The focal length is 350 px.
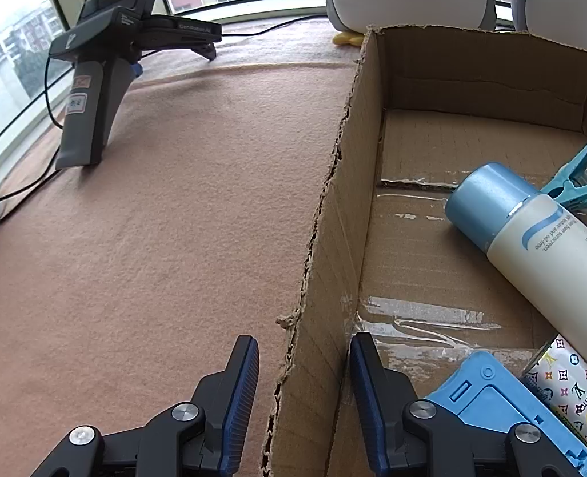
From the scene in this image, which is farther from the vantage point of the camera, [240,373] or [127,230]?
[127,230]

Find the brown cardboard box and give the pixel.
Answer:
[313,274]

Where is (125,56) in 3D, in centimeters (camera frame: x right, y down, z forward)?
(-14.7, -16.0, 25.5)

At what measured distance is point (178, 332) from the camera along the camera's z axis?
0.479 feet

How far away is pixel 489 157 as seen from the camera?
0.17 m

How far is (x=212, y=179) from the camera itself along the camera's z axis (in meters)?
0.21

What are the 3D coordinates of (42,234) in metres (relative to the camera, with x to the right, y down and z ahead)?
(-0.183, -0.005, 0.210)

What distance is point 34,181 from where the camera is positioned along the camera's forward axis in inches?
10.40

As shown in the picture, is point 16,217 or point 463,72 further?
point 16,217

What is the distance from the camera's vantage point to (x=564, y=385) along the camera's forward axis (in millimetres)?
84

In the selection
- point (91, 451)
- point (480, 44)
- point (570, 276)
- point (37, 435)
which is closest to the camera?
point (91, 451)

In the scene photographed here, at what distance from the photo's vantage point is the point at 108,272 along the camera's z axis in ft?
0.57

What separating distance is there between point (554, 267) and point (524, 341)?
0.109 ft

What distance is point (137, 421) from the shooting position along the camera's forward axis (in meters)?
0.12

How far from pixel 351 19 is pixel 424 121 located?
0.17 meters

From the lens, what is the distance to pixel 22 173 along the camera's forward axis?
0.28m

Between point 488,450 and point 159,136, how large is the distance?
0.897 feet

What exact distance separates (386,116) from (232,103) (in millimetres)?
122
